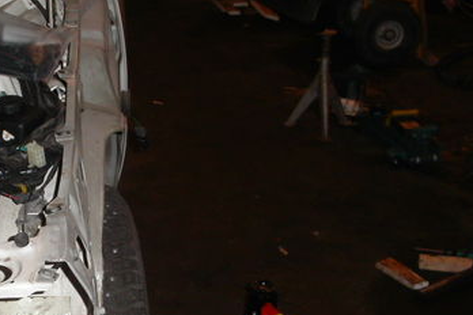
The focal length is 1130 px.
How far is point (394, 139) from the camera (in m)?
3.685
